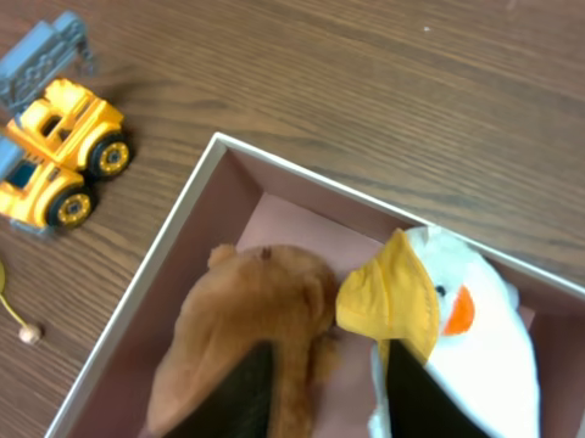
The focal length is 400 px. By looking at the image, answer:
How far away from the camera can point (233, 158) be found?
0.671 ft

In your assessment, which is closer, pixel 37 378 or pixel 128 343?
pixel 128 343

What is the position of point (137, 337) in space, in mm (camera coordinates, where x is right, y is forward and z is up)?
(-74, 194, -57)

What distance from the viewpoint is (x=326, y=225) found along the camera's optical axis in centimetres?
25.8

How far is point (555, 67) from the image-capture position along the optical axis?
0.843 ft

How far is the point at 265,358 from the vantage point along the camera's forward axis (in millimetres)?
83

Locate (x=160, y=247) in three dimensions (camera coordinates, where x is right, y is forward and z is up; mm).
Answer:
(-59, 182, -13)

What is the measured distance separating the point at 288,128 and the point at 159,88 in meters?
0.106

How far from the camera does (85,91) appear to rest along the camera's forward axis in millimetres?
246

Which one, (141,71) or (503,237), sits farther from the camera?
(141,71)

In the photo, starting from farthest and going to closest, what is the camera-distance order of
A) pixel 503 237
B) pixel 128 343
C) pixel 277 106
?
pixel 277 106, pixel 503 237, pixel 128 343

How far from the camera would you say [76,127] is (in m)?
0.252

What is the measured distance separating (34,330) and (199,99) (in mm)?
192

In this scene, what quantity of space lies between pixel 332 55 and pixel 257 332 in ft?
0.688

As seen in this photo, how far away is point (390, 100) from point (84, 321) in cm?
25.6

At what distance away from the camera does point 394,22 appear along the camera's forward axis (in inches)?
11.22

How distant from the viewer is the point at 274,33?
30.0 centimetres

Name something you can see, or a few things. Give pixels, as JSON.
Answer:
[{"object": "white plush bird", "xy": [473, 347]}, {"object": "brown plush", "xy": [237, 329]}]
